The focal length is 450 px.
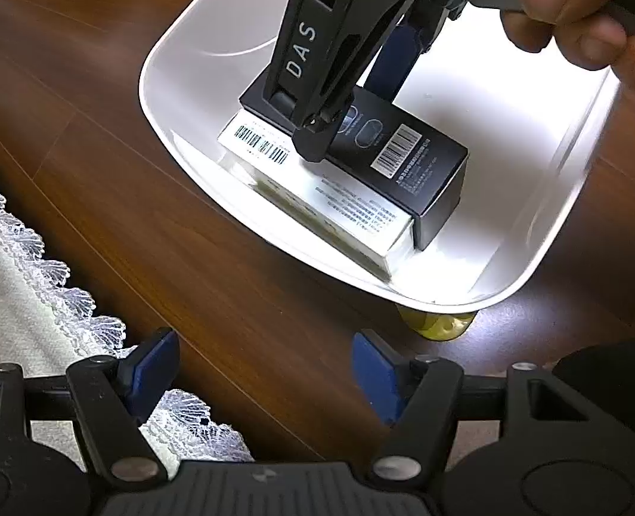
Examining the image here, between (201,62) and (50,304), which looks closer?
(201,62)

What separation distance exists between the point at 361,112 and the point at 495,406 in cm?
15.9

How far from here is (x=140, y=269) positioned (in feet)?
1.715

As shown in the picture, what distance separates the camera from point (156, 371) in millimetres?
109

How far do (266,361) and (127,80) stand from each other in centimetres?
46.4

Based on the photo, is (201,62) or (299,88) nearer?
(299,88)

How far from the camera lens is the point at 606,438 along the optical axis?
0.208ft

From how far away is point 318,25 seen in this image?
11.6cm

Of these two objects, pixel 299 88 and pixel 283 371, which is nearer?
pixel 299 88

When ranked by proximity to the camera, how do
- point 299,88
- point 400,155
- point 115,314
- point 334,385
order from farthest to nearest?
point 115,314 > point 334,385 > point 400,155 > point 299,88

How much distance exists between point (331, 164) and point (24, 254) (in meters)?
0.361

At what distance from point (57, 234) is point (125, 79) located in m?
0.256

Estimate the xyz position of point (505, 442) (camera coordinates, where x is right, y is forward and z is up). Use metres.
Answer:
(0.032, 0.067, -0.031)

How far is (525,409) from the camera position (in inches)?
3.07

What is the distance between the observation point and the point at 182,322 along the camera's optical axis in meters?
0.494

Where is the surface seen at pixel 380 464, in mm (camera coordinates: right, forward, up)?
(11, 66, -33)

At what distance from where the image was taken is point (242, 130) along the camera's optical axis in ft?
0.749

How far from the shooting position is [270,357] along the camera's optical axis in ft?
1.511

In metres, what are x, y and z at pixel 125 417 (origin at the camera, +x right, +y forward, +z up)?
(-0.035, 0.075, -0.030)

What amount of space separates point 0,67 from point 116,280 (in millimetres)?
654

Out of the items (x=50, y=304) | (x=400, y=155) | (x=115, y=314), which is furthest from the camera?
(x=115, y=314)

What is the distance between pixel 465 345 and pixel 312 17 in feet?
1.217

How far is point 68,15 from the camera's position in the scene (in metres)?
0.701
